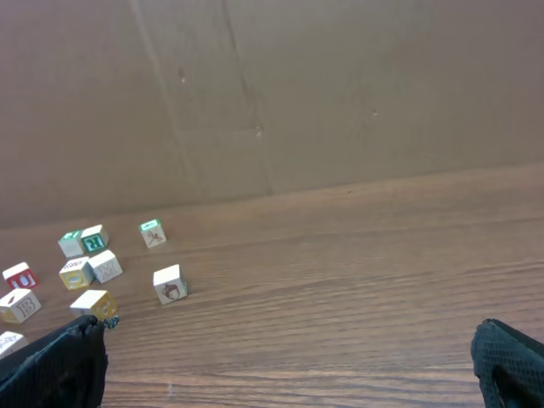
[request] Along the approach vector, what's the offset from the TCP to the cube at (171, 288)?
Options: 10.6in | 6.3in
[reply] 10.6in
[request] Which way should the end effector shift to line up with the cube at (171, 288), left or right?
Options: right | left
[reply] left
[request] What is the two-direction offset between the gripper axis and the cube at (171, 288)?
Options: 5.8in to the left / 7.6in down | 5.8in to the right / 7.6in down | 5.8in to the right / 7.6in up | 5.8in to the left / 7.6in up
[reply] 5.8in to the left / 7.6in down
